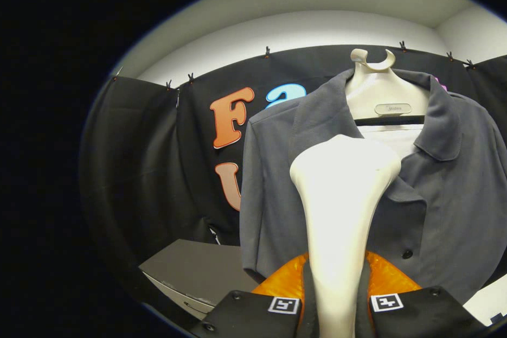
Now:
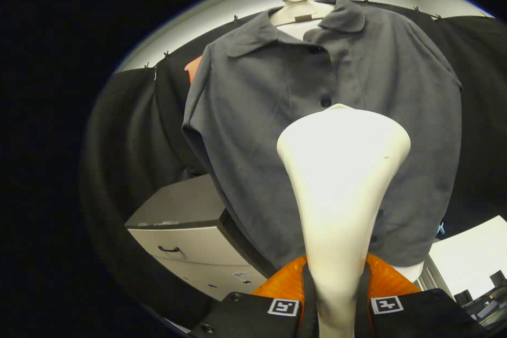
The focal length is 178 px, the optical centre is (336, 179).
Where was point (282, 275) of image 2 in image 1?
on the gripper
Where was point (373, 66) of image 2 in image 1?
[460, 206]
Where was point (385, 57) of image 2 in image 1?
[472, 194]
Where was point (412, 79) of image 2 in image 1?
[485, 214]
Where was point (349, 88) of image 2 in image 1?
[435, 232]
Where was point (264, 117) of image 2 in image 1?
hidden
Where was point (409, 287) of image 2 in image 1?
on the gripper
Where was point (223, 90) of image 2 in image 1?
[290, 215]
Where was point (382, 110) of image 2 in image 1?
[454, 249]
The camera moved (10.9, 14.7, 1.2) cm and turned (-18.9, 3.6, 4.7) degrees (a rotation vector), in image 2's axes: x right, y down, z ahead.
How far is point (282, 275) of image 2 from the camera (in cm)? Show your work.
Same point in image 1: it moves with the camera, so can't triangulate
Estimated depth ~ 9.0 cm
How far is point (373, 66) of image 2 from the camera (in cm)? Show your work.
Same point in image 1: (460, 206)
Lens distortion: too large to triangulate
Estimated depth ~ 20.4 cm
